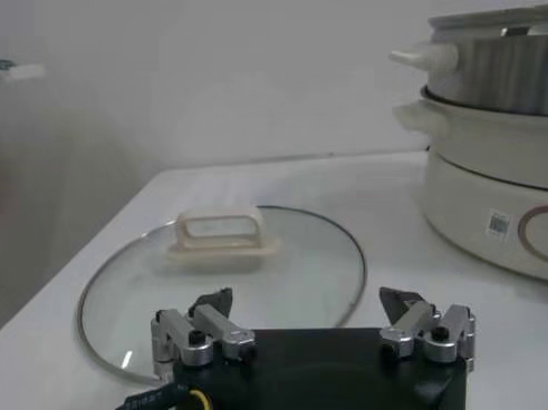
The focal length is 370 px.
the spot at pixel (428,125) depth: 35cm.
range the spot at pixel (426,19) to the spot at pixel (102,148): 62cm.
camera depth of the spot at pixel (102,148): 71cm.
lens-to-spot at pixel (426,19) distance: 58cm.
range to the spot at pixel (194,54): 63cm.
